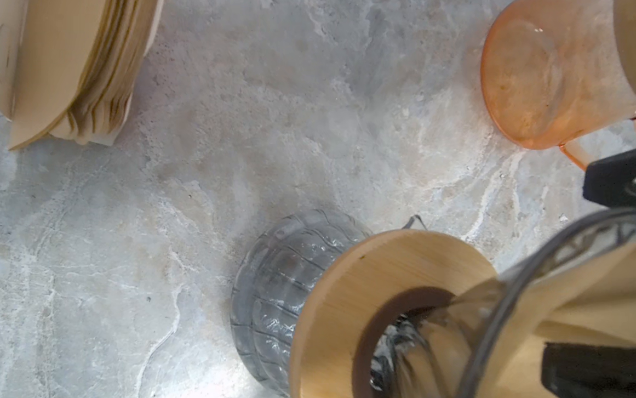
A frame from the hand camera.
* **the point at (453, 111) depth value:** 29.6 centimeters
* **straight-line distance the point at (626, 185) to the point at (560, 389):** 9.7 centimeters
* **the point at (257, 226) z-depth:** 23.2 centimeters
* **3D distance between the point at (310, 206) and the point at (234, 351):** 10.1 centimeters
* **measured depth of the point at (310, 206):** 24.8 centimeters
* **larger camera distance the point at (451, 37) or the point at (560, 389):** the point at (451, 37)
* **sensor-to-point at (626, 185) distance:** 16.7 centimeters
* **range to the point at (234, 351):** 22.5 centimeters
